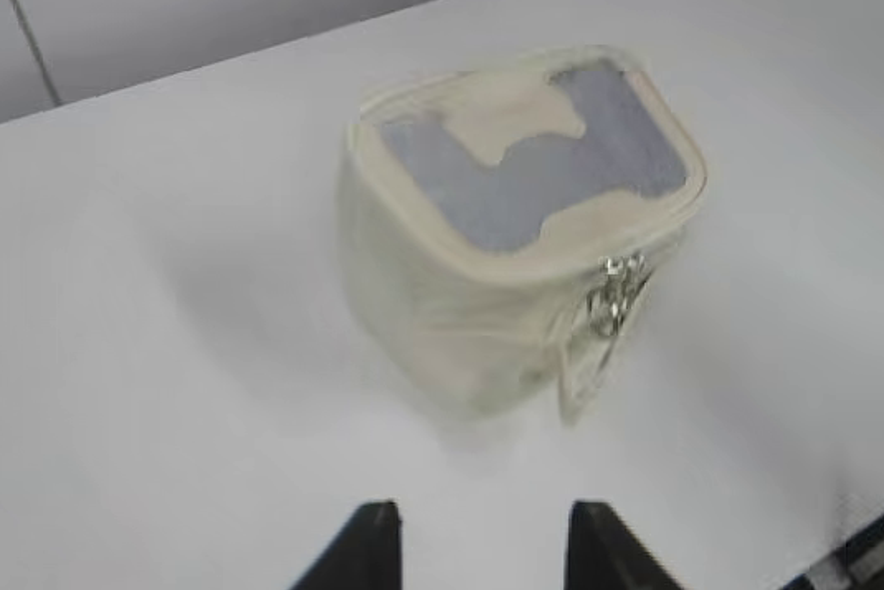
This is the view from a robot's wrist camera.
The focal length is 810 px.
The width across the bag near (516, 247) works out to 19.9 centimeters.
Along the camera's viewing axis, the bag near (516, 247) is 42.1 centimeters out.
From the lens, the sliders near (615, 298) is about 46.6 centimeters away.
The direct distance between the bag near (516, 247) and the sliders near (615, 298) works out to 7.8 centimeters.
